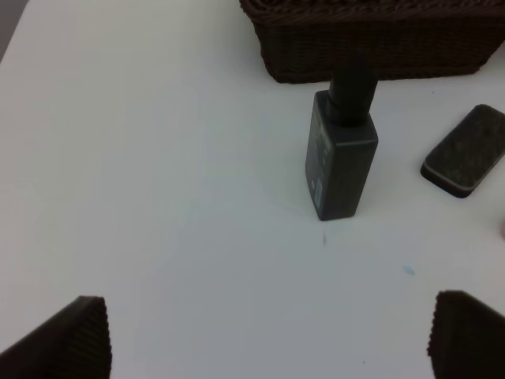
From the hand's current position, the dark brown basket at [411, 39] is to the right.
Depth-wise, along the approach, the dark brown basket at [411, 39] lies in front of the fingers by 385 millimeters.
